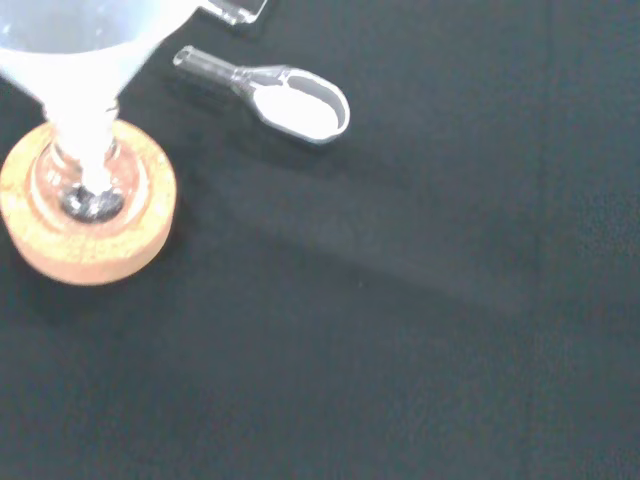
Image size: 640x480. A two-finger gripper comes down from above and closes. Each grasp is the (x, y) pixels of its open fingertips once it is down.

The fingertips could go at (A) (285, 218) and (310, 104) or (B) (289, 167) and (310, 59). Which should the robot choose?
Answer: B

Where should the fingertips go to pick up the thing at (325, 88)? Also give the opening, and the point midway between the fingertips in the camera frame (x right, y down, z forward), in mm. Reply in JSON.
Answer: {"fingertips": [[276, 146], [305, 68]], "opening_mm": 62, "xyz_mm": [-19, -82, 372]}

